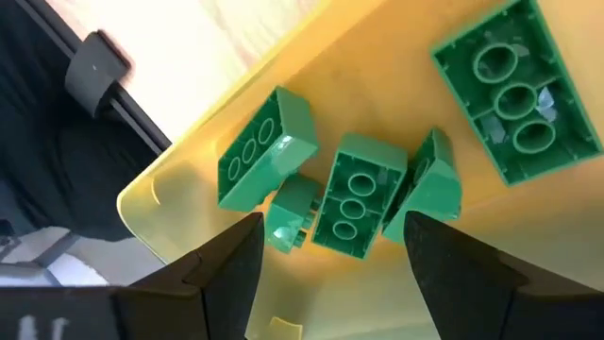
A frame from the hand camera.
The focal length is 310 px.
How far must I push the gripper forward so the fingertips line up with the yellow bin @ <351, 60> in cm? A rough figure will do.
~5 cm
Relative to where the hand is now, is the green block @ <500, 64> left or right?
right
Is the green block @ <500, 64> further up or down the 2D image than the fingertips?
up
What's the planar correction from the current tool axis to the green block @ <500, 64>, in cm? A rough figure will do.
right by 6 cm, up by 5 cm
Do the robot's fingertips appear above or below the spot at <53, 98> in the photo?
below
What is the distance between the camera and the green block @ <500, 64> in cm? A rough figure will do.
~11 cm
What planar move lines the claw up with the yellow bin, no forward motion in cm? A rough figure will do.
right by 1 cm, up by 5 cm
